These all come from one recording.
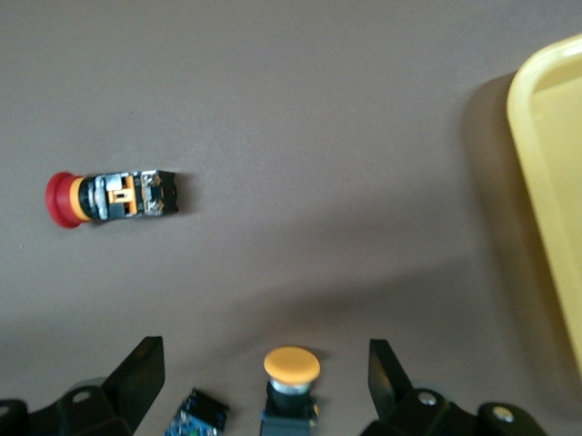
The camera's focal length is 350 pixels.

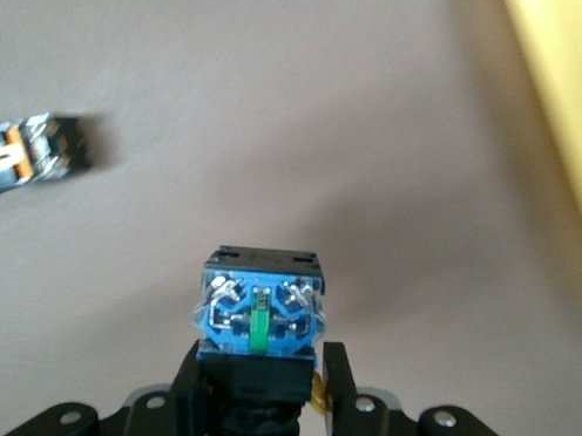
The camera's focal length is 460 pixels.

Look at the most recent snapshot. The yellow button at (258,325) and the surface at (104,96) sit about 0.169 m from each other.
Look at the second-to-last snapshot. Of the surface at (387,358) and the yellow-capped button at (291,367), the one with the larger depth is the yellow-capped button at (291,367).
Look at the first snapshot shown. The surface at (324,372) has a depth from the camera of 0.266 m.
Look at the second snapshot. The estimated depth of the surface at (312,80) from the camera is 0.241 m.
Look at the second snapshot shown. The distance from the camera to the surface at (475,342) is 0.278 m.
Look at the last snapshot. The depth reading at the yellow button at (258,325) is 0.127 m.
